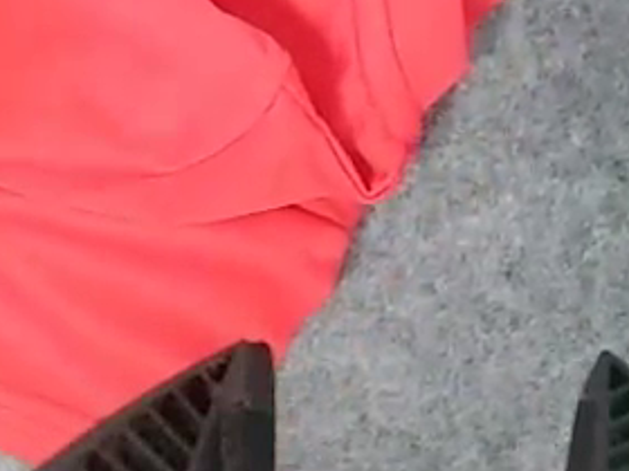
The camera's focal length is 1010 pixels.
Could you tell me how far apart point (x=272, y=86) and point (x=414, y=238) really are? I need it in centimetres. Roughly is fine.
Answer: I get 6 centimetres.
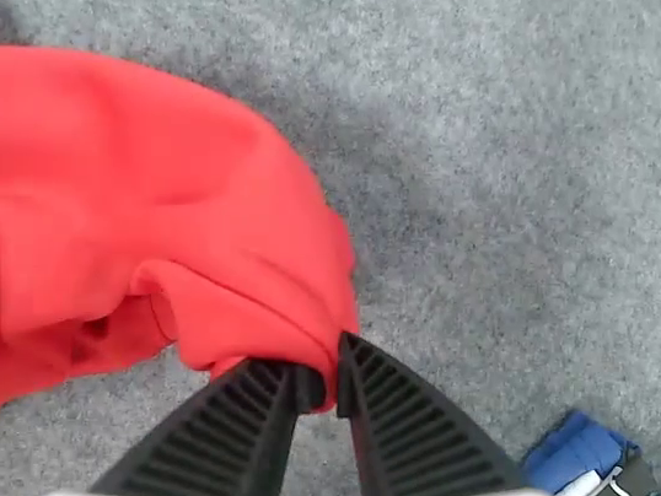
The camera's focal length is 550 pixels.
Could you tell me how far apart point (x=600, y=214) and the grey felt table cover at pixel (x=533, y=125) really are? I need it in centimetres. Roughly is fine.
Answer: I get 6 centimetres.
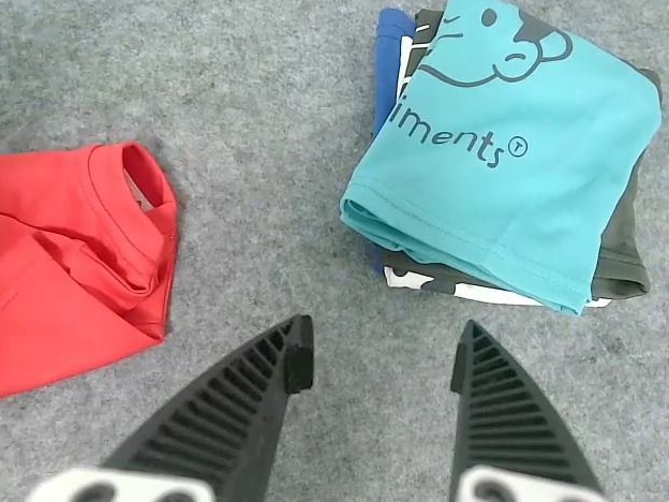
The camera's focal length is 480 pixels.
Could you tell me how far apart the teal shirt at pixel (x=508, y=154) and the collar at pixel (x=143, y=181) really are? I need it in centimetres. Roughly is fine.
Answer: I get 21 centimetres.
